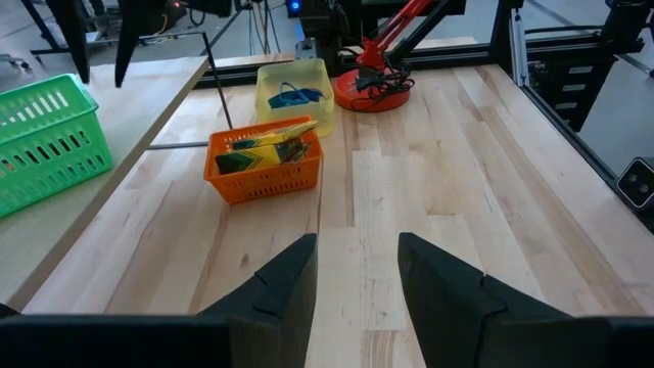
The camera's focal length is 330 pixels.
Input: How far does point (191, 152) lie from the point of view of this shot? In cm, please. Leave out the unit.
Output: 55.8
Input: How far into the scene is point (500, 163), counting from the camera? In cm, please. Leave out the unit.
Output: 46.7
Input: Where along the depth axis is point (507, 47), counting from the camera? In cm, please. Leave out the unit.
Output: 67.6
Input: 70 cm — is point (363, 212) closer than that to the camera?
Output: yes
